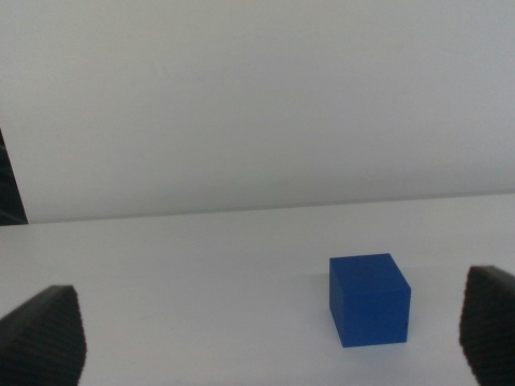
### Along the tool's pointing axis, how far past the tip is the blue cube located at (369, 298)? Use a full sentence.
The approach-axis offset between the TCP and the blue cube located at (369, 298) is 8 in.

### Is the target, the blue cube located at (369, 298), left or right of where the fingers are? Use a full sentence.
Aligning the TCP with the blue cube located at (369, 298) requires a shift to the right.

